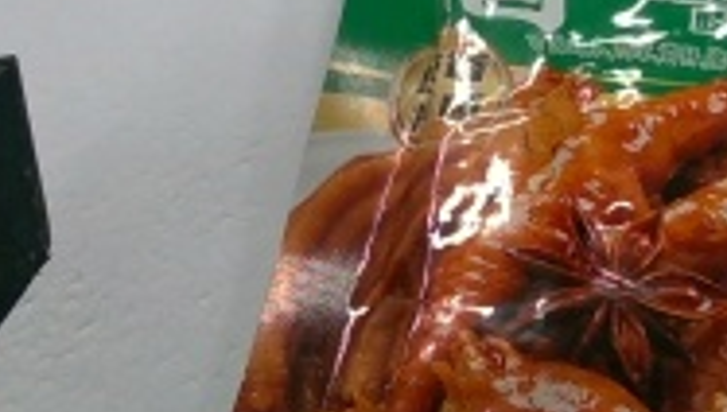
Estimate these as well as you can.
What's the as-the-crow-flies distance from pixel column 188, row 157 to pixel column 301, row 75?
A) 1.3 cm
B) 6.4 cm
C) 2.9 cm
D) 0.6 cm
C

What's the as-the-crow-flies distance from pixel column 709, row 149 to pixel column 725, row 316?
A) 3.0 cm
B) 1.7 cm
A

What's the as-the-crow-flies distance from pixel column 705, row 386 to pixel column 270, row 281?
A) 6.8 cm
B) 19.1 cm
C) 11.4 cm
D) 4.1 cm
A

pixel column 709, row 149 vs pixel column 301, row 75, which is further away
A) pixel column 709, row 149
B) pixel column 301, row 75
B

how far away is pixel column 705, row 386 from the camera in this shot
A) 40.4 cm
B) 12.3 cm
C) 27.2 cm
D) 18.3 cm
B

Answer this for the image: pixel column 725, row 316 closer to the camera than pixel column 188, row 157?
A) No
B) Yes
B

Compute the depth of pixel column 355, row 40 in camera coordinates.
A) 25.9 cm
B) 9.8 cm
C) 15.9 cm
C

